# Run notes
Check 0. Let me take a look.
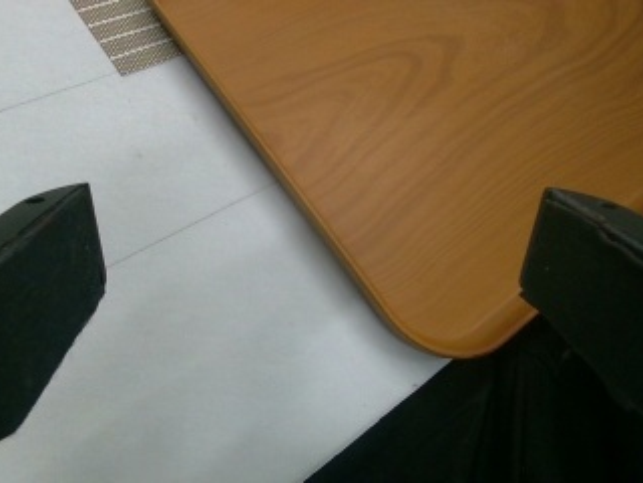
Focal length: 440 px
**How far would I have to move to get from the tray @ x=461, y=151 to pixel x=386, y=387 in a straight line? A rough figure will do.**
Around 127 mm.

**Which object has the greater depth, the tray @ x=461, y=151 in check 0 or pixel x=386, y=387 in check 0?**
Probably the tray @ x=461, y=151 in check 0.

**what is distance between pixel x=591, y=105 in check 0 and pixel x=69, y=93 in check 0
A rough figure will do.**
Around 288 mm, point to point.

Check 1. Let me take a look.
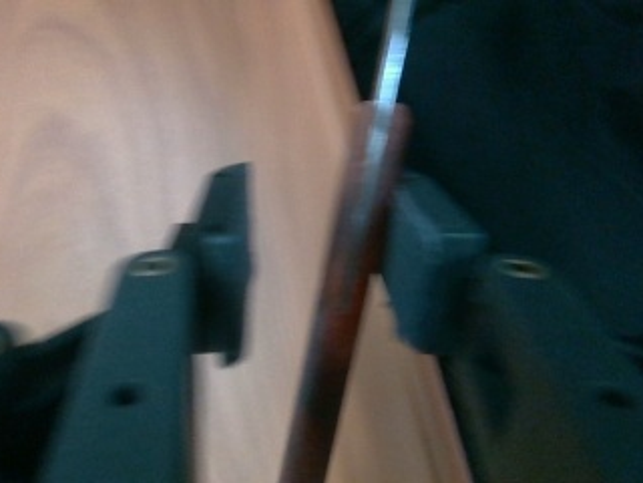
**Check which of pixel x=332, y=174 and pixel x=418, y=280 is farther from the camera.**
pixel x=332, y=174

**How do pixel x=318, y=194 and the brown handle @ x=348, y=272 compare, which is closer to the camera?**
The brown handle @ x=348, y=272 is closer to the camera.

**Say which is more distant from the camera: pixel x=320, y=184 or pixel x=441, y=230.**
My answer is pixel x=320, y=184.

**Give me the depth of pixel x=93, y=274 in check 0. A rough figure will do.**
It's 83 mm away.

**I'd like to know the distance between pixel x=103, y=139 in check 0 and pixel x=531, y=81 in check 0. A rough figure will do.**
About 240 mm, straight-line.

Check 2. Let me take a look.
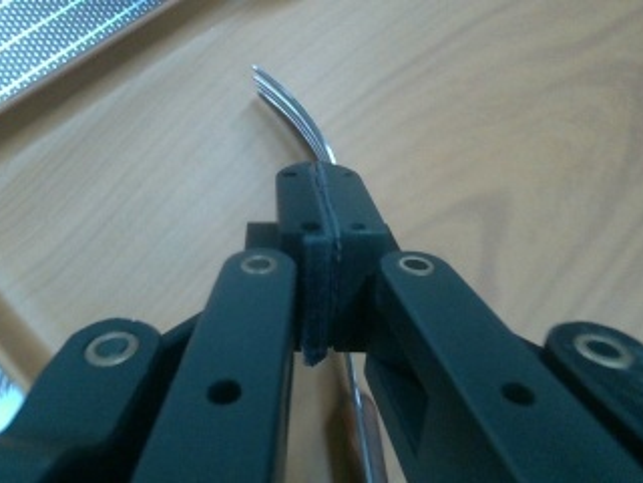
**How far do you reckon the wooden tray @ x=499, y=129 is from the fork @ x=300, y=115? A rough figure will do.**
About 78 mm.

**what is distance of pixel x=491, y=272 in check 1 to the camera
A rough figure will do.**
Maybe 79 mm.

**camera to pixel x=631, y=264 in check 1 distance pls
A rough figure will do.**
Its depth is about 160 mm.

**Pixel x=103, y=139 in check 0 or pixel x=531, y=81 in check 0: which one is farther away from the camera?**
My answer is pixel x=531, y=81 in check 0.

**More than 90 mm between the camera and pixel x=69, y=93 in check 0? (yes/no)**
Yes

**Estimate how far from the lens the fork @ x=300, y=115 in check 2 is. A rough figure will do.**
Somewhere near 145 mm.

